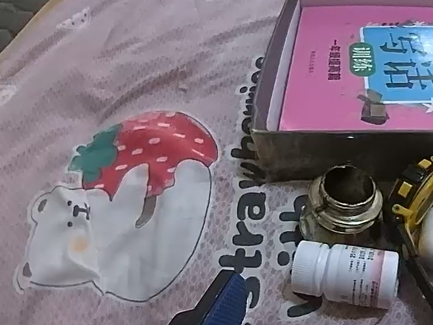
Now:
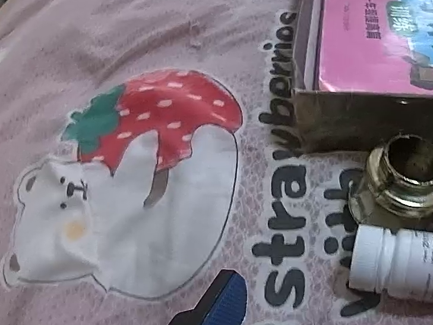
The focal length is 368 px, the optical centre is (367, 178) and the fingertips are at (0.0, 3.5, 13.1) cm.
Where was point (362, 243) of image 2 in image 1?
[300, 255]
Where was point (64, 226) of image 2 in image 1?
[70, 241]
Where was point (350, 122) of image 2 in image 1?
[299, 156]
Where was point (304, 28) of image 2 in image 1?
[270, 74]
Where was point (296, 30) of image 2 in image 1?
[260, 78]
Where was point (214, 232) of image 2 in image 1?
[189, 247]
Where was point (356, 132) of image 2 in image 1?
[305, 164]
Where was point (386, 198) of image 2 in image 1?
[324, 218]
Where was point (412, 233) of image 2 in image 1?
[343, 247]
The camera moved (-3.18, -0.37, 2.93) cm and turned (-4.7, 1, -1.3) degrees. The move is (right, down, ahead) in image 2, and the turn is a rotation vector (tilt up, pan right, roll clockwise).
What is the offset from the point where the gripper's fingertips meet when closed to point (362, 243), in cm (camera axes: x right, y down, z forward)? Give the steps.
In image 1: (300, 255)
Lens distortion: small
Without the rotation = (300, 255) rotated by (4.7, -1, 1.3) degrees = (293, 223)
Shift in x = 293 - 362 = -69 px
Pixels from centre = 293 - 367 = -74 px
Depth = (focal length × move right - pixels from centre × move ahead) / shift = (368 × (-3.18) - (-74) × 2.93) / (-69) = (-1170.24 - (-216.82)) / (-69) = -953.42 / (-69) = 13.8 cm
Right of the camera = (x - centre x) × depth / focal length = (362 - 367) × 13.8 / 368 = -0.2 cm
Down from the camera = (y - centre y) × depth / focal length = (243 - 178) × 13.8 / 368 = 2.4 cm
Offset = (right, down, depth) - fingertips = (-0.2, 2.4, 13.8) - (0.0, 3.5, 13.1) = (-0.2, -1.1, 0.7) cm
Would the fingertips close on that exact spot? maybe
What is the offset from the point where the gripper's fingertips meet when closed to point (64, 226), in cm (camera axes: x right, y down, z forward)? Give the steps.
In image 1: (70, 241)
Lens distortion: too large to triangulate
Depth ≈ 13.7 cm
Right of the camera ≈ -15.2 cm
Down from the camera ≈ 2.4 cm
Offset = (right, down, depth) - fingertips = (-15.2, 2.4, 13.7) - (0.0, 3.5, 13.1) = (-15.2, -1.1, 0.6) cm
Would the fingertips close on that exact spot? no
